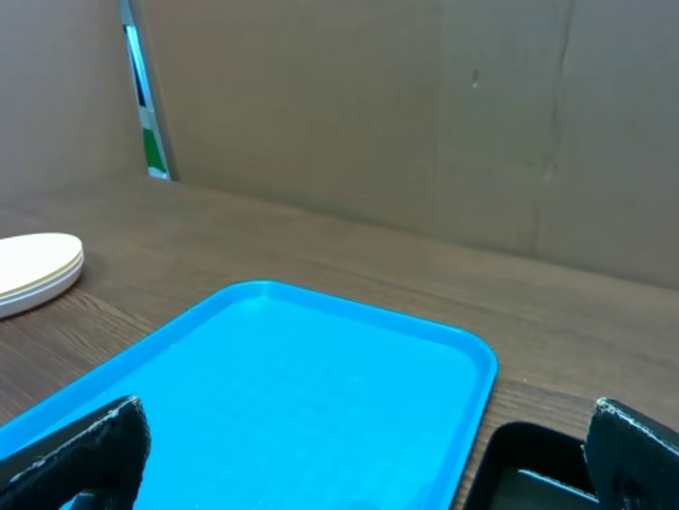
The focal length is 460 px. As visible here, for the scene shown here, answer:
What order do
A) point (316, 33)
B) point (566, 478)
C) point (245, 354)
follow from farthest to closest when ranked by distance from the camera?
point (316, 33) > point (245, 354) > point (566, 478)

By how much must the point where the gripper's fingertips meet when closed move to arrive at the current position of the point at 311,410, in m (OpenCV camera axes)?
(-0.027, 0.087, 0.268)

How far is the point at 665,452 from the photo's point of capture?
0.07 metres

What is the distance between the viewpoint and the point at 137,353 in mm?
421

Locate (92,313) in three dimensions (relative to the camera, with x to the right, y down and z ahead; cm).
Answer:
(-26.5, 6.3, 50.8)

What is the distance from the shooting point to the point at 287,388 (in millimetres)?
386

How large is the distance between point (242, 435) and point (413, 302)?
24.8 centimetres

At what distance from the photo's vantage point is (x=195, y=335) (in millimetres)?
463

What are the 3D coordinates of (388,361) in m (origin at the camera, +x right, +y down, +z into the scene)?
(0.044, 0.096, 0.413)

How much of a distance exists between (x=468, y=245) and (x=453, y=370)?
0.30 m

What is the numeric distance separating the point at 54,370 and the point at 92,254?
275mm

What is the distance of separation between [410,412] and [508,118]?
0.40 m

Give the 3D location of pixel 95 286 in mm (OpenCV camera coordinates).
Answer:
(-293, 38, 567)

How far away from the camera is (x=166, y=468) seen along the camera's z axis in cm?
31.7

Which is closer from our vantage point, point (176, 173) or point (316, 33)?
point (316, 33)

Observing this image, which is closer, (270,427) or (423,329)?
(270,427)

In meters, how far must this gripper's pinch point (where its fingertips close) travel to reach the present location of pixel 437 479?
0.24

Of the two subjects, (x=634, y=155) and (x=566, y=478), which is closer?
(x=566, y=478)

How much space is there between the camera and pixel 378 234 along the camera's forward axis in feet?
2.32

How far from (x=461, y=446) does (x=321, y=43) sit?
590 mm

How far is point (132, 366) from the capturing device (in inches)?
16.28

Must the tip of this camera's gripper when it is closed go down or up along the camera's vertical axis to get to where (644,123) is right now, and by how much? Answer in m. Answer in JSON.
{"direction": "up", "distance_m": 0.179}

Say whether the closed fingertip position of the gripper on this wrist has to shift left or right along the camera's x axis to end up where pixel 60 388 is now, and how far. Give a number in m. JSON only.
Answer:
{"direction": "left", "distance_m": 0.226}

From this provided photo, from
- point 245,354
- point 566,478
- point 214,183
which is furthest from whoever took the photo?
point 214,183

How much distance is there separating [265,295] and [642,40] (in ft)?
1.60

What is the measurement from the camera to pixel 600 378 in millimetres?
387

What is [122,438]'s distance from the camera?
3.45 inches
